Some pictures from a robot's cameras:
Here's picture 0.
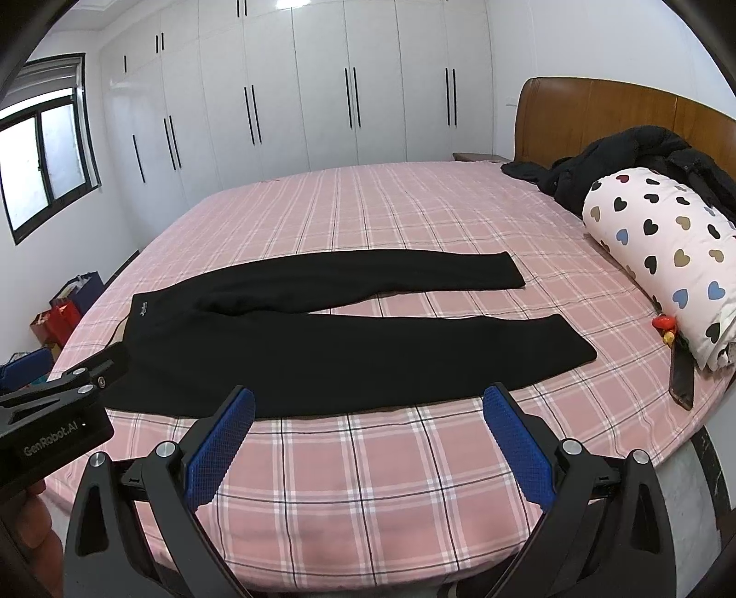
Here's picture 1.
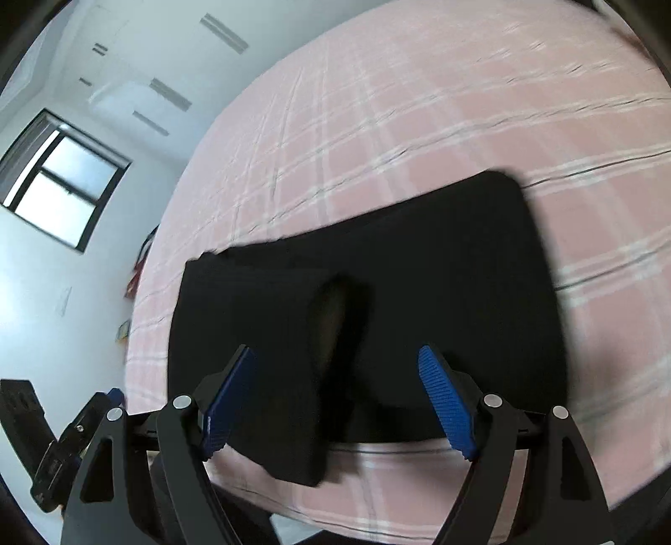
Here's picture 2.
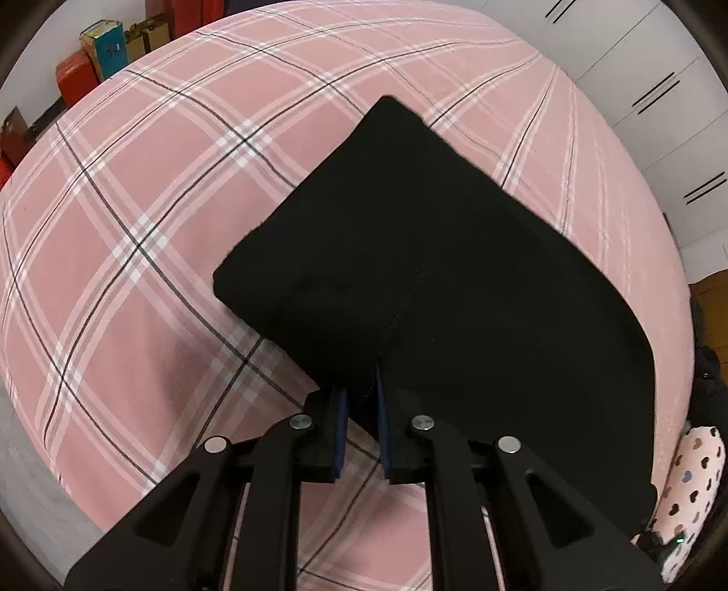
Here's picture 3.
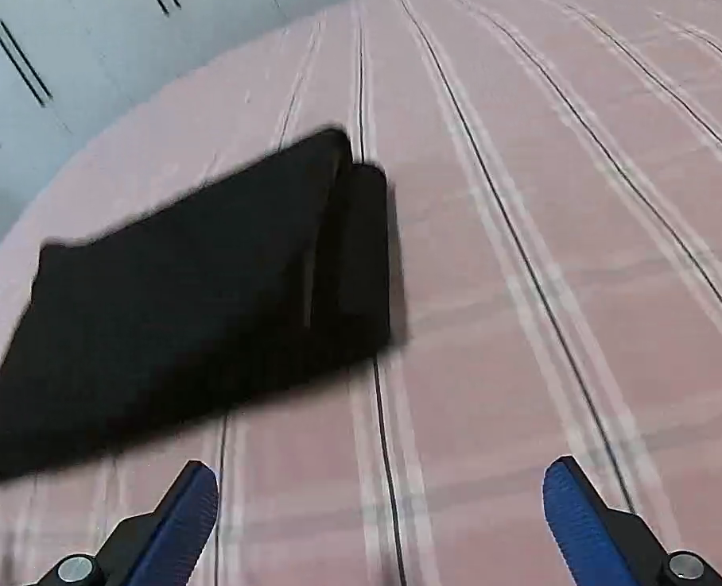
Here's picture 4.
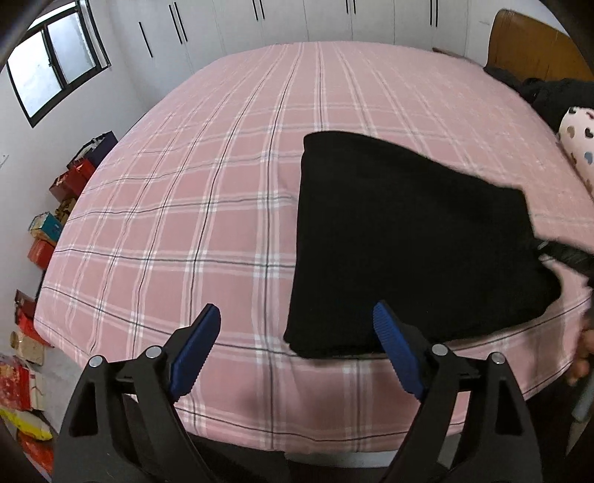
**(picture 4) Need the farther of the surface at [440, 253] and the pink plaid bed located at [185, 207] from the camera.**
the pink plaid bed located at [185, 207]

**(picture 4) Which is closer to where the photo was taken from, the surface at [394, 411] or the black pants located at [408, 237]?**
the surface at [394, 411]

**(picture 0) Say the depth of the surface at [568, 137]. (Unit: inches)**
about 40.7 inches

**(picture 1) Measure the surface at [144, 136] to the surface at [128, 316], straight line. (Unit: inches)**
about 74.0 inches

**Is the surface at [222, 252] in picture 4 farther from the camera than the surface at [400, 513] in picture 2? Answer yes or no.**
yes

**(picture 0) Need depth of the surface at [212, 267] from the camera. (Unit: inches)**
about 26.5 inches

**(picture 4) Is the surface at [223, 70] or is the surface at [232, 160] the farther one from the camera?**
the surface at [223, 70]

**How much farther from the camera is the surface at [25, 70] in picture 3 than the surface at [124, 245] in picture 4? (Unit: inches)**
58.2 inches

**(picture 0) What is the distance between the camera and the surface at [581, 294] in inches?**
about 19.4 inches

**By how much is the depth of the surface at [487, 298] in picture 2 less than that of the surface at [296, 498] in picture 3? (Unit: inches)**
1.6 inches

